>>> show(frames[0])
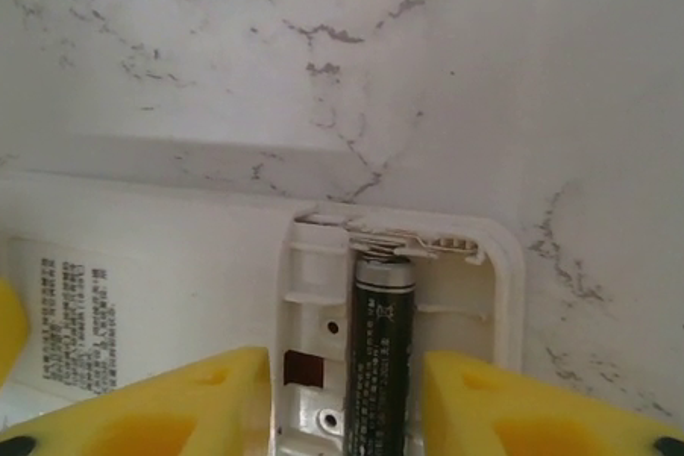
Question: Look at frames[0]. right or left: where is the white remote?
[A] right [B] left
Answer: [B]

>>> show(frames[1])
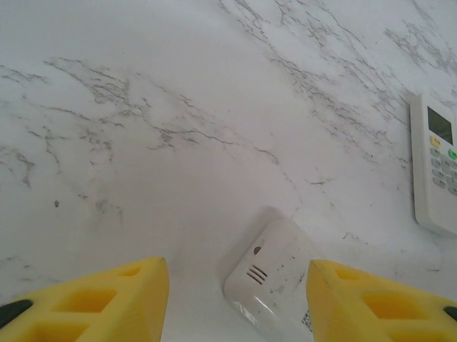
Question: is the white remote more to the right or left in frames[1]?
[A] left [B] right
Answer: [B]

